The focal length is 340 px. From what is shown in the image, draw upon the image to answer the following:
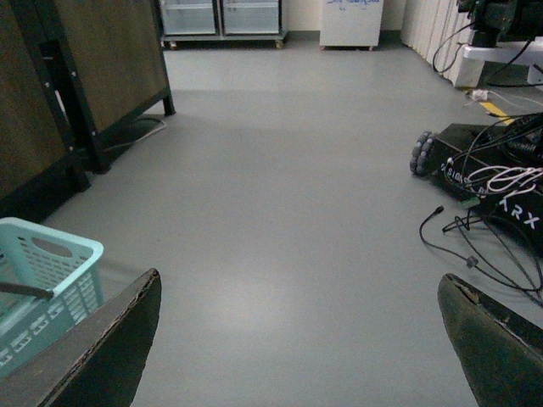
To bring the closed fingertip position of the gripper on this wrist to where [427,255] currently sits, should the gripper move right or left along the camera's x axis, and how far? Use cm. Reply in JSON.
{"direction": "right", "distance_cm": 38.5}

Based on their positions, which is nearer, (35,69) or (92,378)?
(92,378)

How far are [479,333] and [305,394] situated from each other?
57.2cm

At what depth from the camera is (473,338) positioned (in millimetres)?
84

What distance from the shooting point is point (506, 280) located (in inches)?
30.15

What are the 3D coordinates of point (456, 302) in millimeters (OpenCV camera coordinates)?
(50, 25, 90)

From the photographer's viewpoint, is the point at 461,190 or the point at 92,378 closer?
the point at 92,378

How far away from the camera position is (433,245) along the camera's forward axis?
887 mm

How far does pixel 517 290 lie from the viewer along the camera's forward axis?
74.3 cm

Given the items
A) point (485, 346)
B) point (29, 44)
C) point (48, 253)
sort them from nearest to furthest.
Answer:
point (485, 346) < point (48, 253) < point (29, 44)

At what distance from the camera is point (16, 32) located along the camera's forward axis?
89.0cm

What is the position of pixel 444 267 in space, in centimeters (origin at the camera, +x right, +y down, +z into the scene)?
(41.7, 14.5, 81.4)

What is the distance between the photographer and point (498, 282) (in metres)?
0.764

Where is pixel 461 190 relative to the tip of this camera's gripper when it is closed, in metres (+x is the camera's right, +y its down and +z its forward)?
(0.563, -0.074, 0.909)

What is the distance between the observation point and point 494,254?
2.767 ft

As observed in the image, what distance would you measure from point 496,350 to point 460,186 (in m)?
1.023

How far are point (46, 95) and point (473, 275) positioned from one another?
49.76 inches

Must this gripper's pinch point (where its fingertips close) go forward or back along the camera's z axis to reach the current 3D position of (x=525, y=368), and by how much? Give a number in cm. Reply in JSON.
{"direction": "back", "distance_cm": 3.1}

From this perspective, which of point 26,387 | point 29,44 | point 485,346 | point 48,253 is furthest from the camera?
point 29,44

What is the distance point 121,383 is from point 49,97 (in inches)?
46.55

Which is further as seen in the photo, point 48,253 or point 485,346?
point 48,253

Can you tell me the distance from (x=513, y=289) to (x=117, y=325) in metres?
0.897

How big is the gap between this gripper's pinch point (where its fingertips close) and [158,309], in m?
0.042

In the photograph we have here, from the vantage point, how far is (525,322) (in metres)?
0.076

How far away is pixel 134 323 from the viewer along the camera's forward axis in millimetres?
81

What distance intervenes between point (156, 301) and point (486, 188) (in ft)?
3.284

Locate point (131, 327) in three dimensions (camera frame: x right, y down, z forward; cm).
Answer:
(-3.3, 2.9, 8.0)
